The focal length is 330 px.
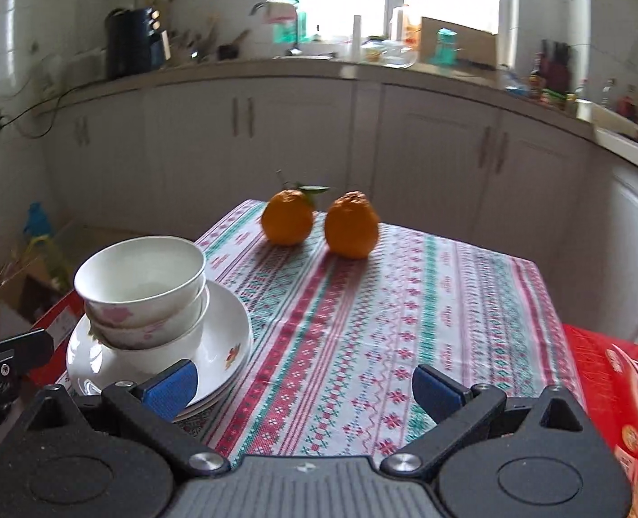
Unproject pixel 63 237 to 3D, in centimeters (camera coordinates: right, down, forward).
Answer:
(-129.7, -14.0, 134.9)

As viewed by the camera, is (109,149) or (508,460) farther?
(109,149)

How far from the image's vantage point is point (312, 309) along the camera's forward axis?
385 millimetres

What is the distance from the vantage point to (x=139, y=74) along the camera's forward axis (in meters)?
1.014

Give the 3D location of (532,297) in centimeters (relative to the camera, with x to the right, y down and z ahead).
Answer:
(32.6, 5.1, 43.5)

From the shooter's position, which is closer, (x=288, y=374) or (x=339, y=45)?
(x=288, y=374)

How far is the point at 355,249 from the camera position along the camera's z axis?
461 mm

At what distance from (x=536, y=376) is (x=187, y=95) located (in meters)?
1.270

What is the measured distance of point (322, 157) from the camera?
3.592 feet

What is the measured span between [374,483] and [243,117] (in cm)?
118.2

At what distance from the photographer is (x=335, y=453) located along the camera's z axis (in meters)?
0.236

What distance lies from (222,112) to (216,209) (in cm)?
39.1

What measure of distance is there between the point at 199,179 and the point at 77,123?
0.742 metres

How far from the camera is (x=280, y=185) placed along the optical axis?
46.53 inches

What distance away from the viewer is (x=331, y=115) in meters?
1.013

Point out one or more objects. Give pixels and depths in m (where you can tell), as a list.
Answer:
- red box (632,406)
- plates (228,334): 0.307 m
- patterned tablecloth (384,321): 0.377 m

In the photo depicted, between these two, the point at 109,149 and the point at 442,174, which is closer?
the point at 442,174

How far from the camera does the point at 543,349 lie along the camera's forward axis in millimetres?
344
